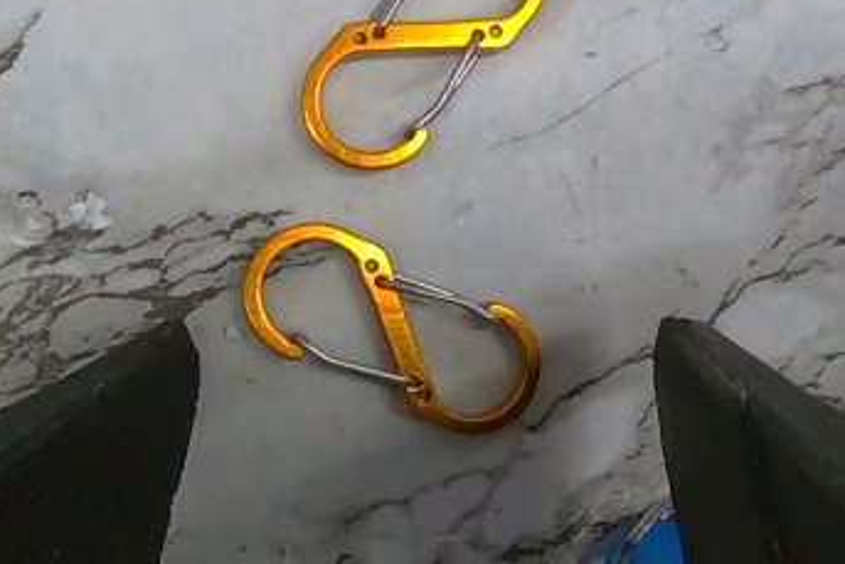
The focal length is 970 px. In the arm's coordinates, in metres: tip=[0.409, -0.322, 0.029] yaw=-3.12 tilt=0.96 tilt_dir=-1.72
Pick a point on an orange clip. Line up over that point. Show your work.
Orange clip: at (383, 284)
Going straight down, the gripper lands at: (415, 339)
Offset right in the picture: about -0.005 m
Offset up in the picture: about 0.009 m
Picture right, in the arm's axes = (cos(yaw), sin(yaw)) = (cos(-3.12), sin(-3.12)) = (-1.000, -0.022)
Picture up, in the arm's axes = (-sin(yaw), cos(yaw)) = (0.022, -1.000)
Move = offset right * picture right + offset up * picture up = -0.005 * (-1.000, -0.022) + 0.009 * (0.022, -1.000) = (0.005, -0.009) m
Target = tip + move = (0.409, -0.322) + (0.005, -0.009) = (0.414, -0.331) m
Length of the move = sqrt(0.005^2 + (-0.009)^2) = 0.010 m
Lined up to begin with (within 0.02 m)? 0.010 < 0.02, so yes
